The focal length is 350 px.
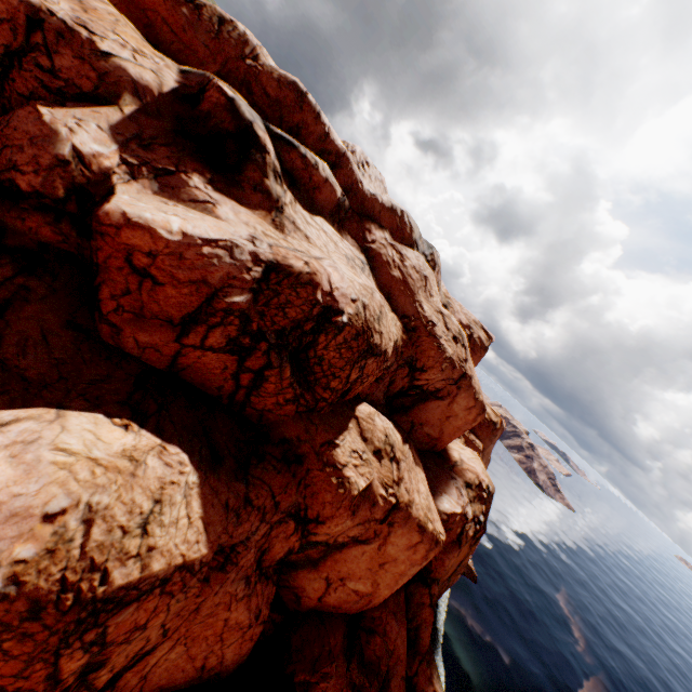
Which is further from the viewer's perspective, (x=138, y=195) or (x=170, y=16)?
(x=170, y=16)

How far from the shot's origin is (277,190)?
2212cm

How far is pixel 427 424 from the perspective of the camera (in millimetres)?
35812

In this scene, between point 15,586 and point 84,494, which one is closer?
point 15,586

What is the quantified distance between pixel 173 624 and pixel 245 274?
52.6ft

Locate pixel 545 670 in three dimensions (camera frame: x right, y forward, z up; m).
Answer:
(26.38, 45.75, -42.96)

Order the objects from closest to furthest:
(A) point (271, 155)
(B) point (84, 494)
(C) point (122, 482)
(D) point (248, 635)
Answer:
(B) point (84, 494) < (C) point (122, 482) < (D) point (248, 635) < (A) point (271, 155)

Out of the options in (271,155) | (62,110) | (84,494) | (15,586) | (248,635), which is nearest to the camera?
(15,586)

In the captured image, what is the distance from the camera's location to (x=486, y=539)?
65375 millimetres

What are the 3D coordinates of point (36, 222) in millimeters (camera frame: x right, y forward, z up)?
(-13066, 14594, 5222)

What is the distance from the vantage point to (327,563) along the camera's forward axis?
23469mm

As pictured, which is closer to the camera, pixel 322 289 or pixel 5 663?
pixel 5 663

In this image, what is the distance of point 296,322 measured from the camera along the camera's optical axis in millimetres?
17672

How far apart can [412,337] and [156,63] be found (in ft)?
84.1

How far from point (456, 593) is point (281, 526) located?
131 feet

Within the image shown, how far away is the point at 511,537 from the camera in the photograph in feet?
244

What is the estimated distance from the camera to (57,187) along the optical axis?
14953 millimetres

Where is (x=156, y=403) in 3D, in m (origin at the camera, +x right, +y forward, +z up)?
(-8.04, 14.66, -2.45)

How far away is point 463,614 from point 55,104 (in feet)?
196

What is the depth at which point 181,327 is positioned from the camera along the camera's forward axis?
1606 cm

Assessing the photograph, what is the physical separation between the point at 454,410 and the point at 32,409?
32.9 metres

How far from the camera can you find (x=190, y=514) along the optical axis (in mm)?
13109

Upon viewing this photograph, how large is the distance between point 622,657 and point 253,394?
299ft
